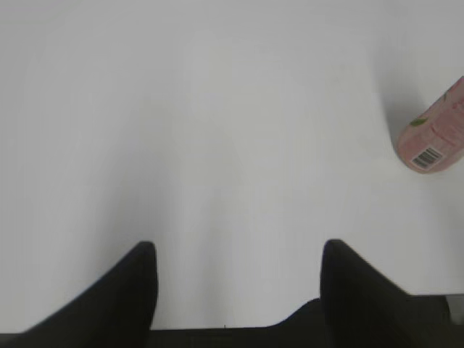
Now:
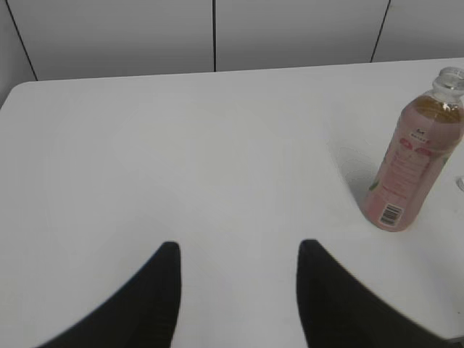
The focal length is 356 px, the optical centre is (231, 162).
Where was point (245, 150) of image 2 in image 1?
[274, 47]
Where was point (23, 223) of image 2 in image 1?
[11, 100]
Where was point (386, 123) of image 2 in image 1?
[446, 38]
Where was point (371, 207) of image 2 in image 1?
[407, 145]
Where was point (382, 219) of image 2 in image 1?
[415, 159]
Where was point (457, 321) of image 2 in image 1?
[463, 279]
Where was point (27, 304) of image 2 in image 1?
[17, 195]
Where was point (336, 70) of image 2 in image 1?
out of view
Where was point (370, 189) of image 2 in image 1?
[412, 125]
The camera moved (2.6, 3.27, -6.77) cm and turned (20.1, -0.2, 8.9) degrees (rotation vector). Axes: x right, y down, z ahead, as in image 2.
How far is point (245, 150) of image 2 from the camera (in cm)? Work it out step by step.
Same point in image 1: (274, 47)
Lens distortion: small
With the camera's turn undone = (274, 47) rotated by (-20.1, 0.2, -8.9) degrees = (265, 170)
Shift in x = 265 - 245 = 20 px
Pixels from centre = 265 - 231 = 34 px
Depth = (focal length × move right - pixels from centre × move ahead) / shift = (356 × 2.6 - 34 × (-6.77)) / 20 = (925.6 - (-230.18)) / 20 = 1155.78 / 20 = 57.8 cm
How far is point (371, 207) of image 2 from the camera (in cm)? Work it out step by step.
Same point in image 1: (407, 145)
Lens distortion: small
With the camera's turn undone = (407, 145) rotated by (-20.1, 0.2, -8.9) degrees = (419, 244)
Shift in x = 419 - 371 = 48 px
Pixels from centre = 419 - 231 = 188 px
Depth = (focal length × move right - pixels from centre × move ahead) / shift = (356 × 2.6 - 188 × (-6.77)) / 48 = (925.6 - (-1272.76)) / 48 = 2198.36 / 48 = 45.8 cm
